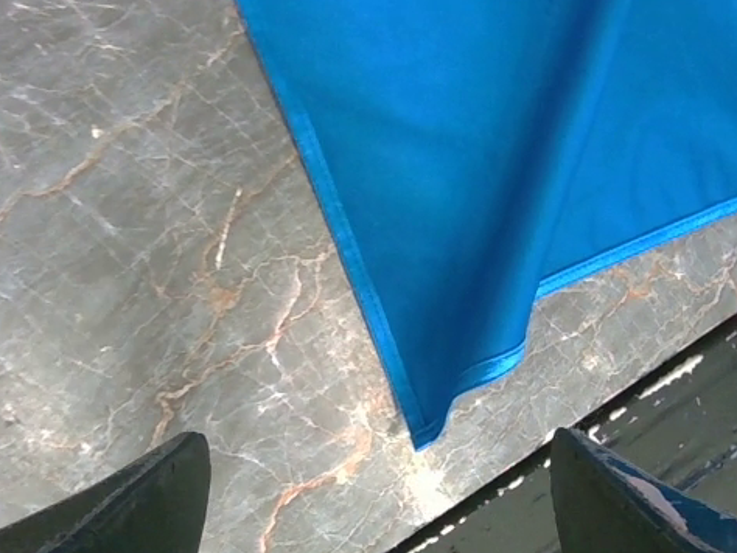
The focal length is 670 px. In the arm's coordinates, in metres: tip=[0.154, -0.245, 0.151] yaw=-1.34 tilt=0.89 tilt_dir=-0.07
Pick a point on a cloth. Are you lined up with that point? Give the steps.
Cloth: pixel (537, 128)
Going straight down, the gripper lands at: (263, 394)
Gap right in the image: about 0.128 m
Gap up in the image: about 0.122 m
Image right, in the arm's axes = (cos(yaw), sin(yaw)) = (cos(-1.34), sin(-1.34)) = (0.229, -0.973)
Image up, in the arm's axes = (-sin(yaw), cos(yaw)) = (0.973, 0.229)
Move = gap right * image right + gap up * image up = 0.128 * (0.229, -0.973) + 0.122 * (0.973, 0.229) = (0.148, -0.097) m
New position = tip + move = (0.154, -0.245) + (0.148, -0.097) = (0.302, -0.342) m
Length of the move = sqrt(0.148^2 + (-0.097)^2) = 0.177 m
Lined up (within 0.02 m)? 0.177 >= 0.02, so no
